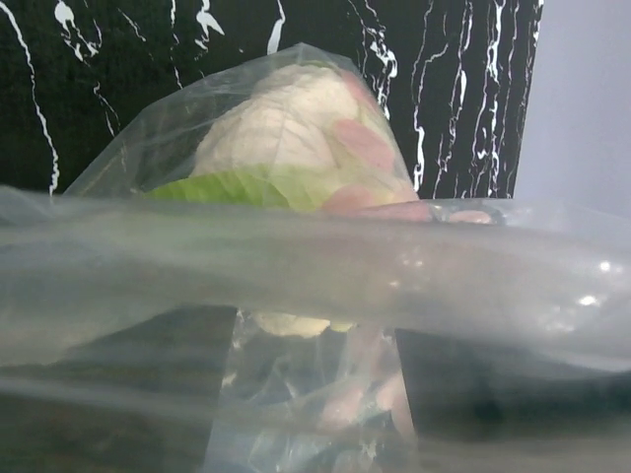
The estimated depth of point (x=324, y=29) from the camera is twenty-two centimetres.
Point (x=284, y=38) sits twenty centimetres from the camera.
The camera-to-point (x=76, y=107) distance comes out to fifteen centimetres.
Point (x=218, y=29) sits eighteen centimetres from the camera.
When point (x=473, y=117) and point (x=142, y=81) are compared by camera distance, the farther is point (x=473, y=117).
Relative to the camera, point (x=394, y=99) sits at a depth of twenty-seven centimetres.
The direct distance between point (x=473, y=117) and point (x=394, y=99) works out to twelve centimetres.
